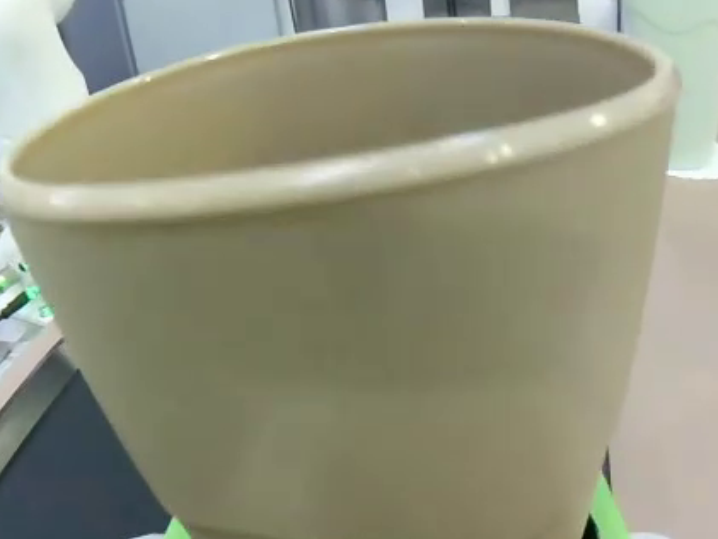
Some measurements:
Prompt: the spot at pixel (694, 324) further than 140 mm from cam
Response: yes

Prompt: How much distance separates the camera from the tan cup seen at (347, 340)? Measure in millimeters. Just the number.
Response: 52

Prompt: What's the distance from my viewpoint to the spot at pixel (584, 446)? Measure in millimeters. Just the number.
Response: 70

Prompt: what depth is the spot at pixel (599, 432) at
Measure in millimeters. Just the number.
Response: 71

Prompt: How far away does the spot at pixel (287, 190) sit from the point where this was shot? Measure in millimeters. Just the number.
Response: 47

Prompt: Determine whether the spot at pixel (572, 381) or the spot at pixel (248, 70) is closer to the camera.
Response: spot at pixel (572, 381)

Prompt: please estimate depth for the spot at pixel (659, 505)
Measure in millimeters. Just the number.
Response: 187

